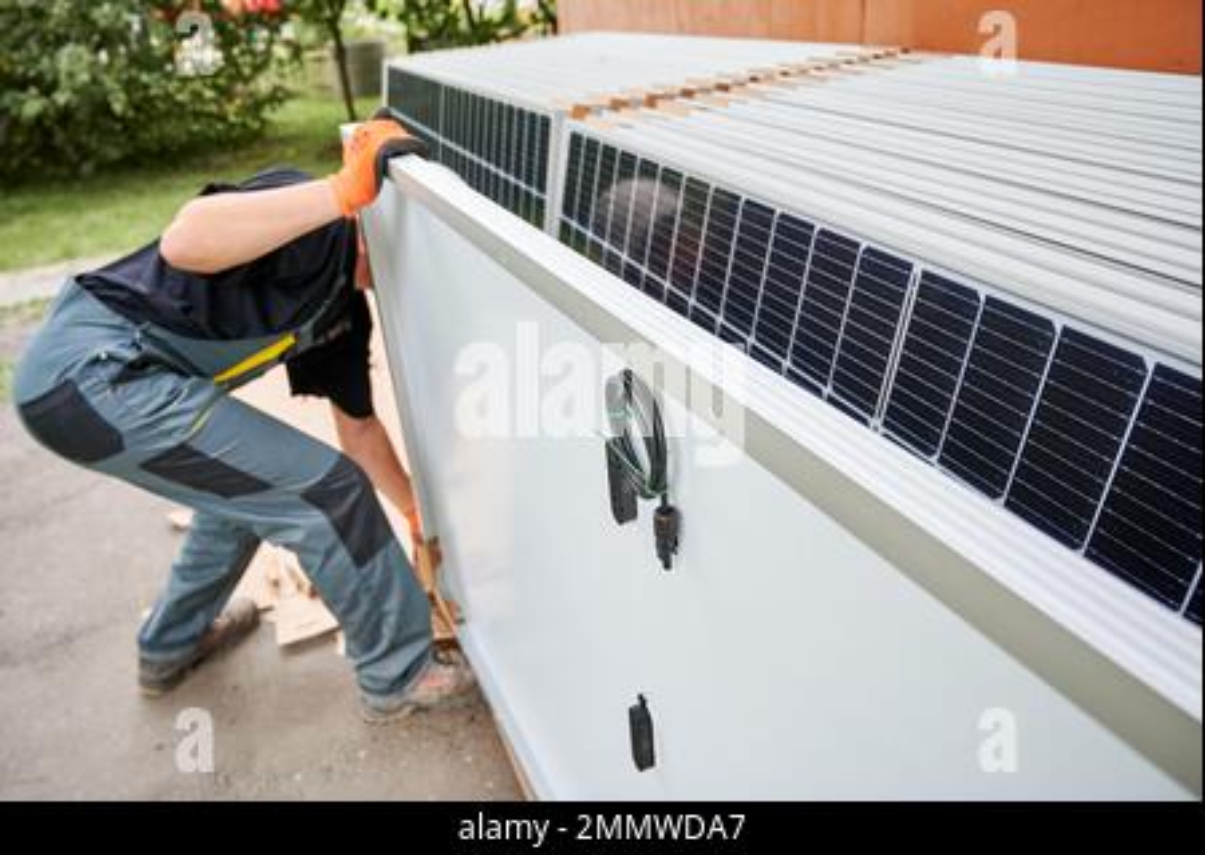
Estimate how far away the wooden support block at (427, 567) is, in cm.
271.6
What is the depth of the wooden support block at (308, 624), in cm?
279.9
